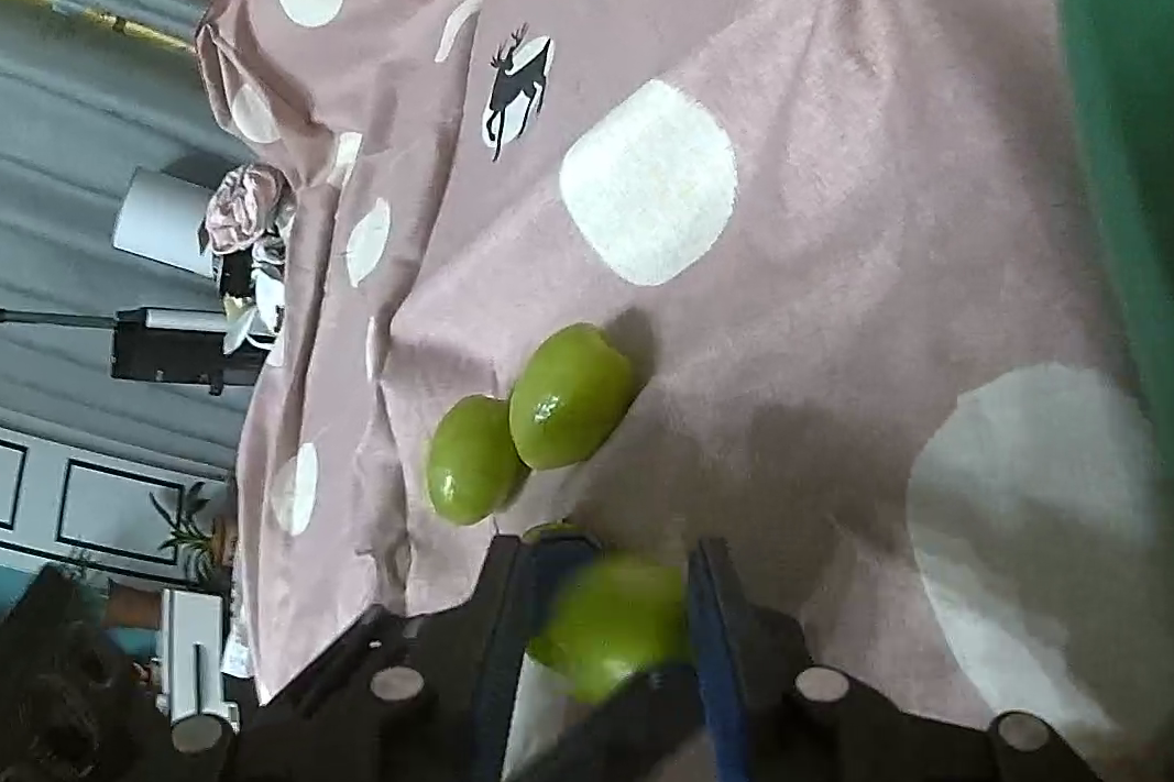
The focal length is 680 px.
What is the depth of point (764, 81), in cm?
18.3
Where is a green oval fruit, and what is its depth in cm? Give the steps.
Position in the image: (473, 465)
Edges: (457, 403), (483, 517)
Span in pixels = sqrt((483 - 457)^2 + (517 - 403)^2) = 117 px
True span ≈ 4.4 cm
Distance from the camera = focal length * true span / span in pixels = 680 * 4.4 / 117 = 25.6 cm
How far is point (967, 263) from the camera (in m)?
0.119
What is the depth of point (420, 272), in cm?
34.5
